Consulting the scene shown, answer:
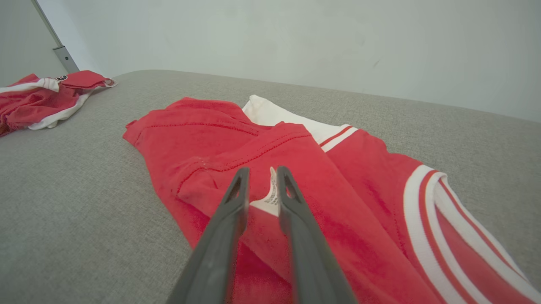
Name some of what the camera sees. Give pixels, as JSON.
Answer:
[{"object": "small white label", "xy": [271, 196]}]

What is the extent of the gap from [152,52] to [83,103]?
45.0 centimetres

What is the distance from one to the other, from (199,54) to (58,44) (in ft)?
2.162

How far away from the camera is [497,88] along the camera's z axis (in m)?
0.345

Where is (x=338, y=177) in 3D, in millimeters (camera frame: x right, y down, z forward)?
(45, 6, 139)

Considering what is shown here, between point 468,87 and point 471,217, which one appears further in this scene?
point 468,87

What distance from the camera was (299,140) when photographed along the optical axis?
16.7 centimetres

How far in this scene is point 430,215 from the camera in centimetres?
12.7

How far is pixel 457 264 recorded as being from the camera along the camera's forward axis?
106 millimetres

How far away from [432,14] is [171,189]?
1.556ft

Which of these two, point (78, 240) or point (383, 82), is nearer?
point (78, 240)

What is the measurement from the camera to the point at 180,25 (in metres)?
0.565

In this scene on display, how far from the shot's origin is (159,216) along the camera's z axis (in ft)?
0.500

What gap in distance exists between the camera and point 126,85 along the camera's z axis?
0.379 m

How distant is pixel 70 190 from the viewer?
18.3cm

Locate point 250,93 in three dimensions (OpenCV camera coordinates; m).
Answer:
(-0.032, -0.109, 0.300)

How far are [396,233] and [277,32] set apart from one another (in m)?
0.489
